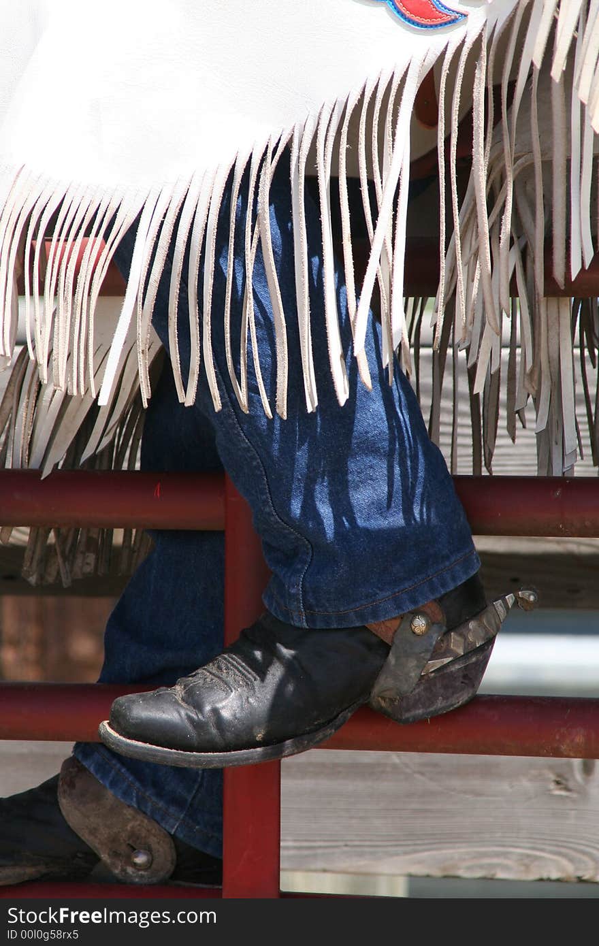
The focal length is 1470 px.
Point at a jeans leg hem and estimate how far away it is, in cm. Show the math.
Location: (383, 599)
Endpoints: (276, 616), (480, 565)
Apparent span = sqrt((480 - 276)^2 + (616 - 565)^2) = 210 px
Physical span: about 15.7 cm
Depth = focal length * physical span / apparent span = 1470 * 15.7 / 210 = 109.9 cm
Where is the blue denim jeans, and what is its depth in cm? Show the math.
Location: (302, 499)
Endpoints: (179, 834), (312, 201)
Apparent span = sqrt((312 - 179)^2 + (834 - 201)^2) = 647 px
Physical span: about 48.4 cm
Depth = focal length * physical span / apparent span = 1470 * 48.4 / 647 = 110.0 cm
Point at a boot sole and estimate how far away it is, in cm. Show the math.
Location: (220, 757)
Endpoints: (109, 747), (364, 702)
Apparent span = sqrt((364 - 109)^2 + (747 - 702)^2) = 259 px
Physical span: about 19.2 cm
Depth = focal length * physical span / apparent span = 1470 * 19.2 / 259 = 109.0 cm
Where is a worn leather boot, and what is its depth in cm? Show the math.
Location: (312, 685)
Endpoints: (107, 742), (535, 601)
Apparent span = sqrt((535 - 107)^2 + (742 - 601)^2) = 451 px
Physical span: about 33.7 cm
Depth = focal length * physical span / apparent span = 1470 * 33.7 / 451 = 109.8 cm
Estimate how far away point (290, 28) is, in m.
1.030
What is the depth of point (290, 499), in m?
1.085
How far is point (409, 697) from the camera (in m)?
1.132
